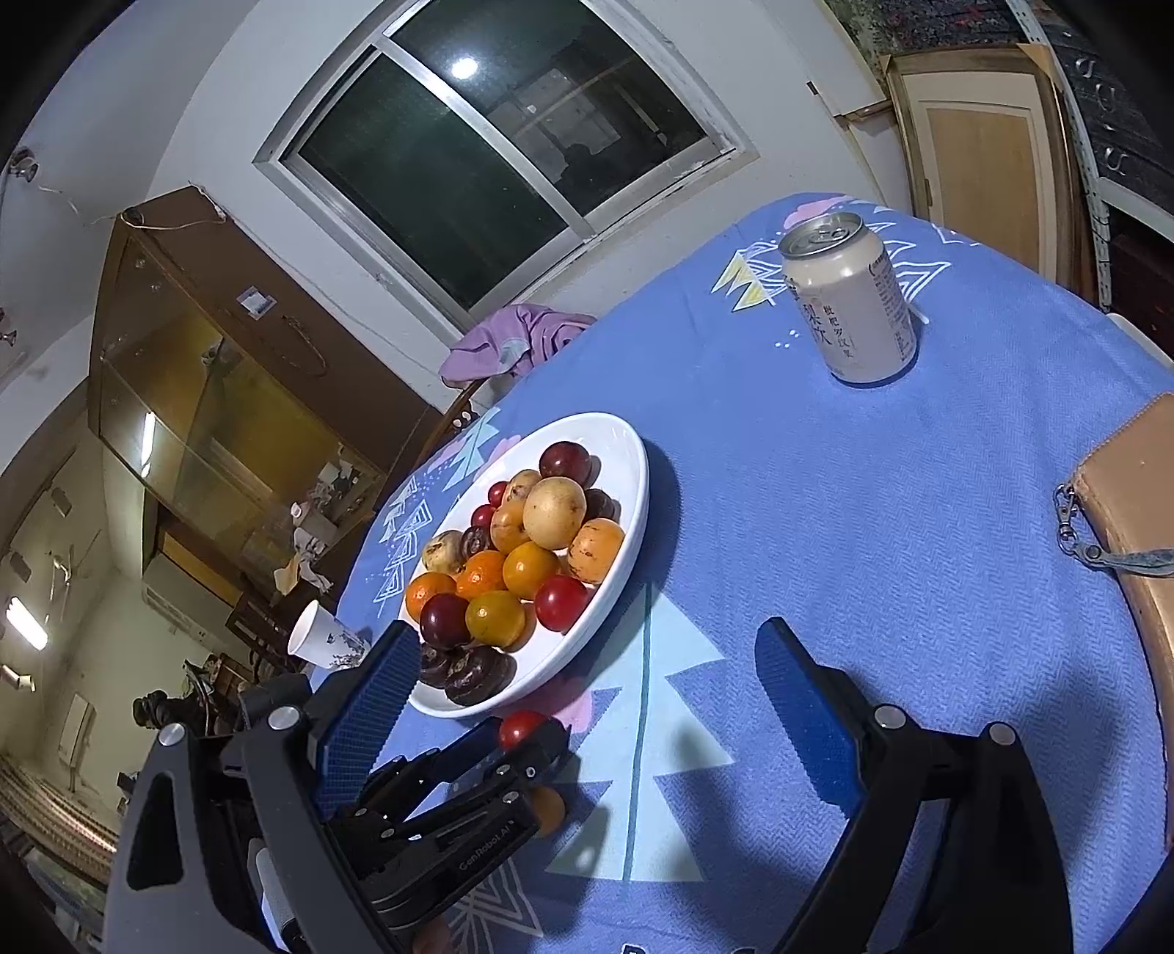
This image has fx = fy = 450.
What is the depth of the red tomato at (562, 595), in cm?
25.7
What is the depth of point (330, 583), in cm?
139.9
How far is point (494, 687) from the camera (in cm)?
25.5
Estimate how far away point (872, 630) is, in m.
0.15
